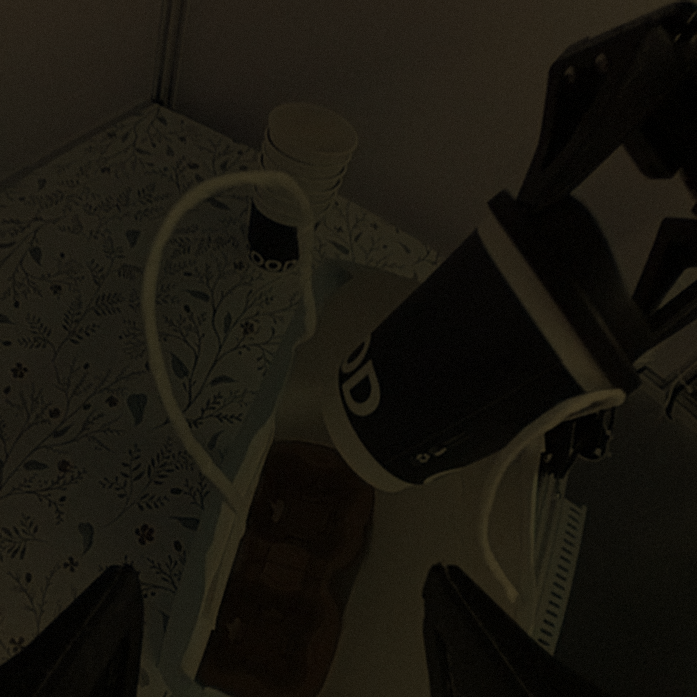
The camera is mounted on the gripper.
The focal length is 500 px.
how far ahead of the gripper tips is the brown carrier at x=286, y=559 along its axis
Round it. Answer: 18 cm.
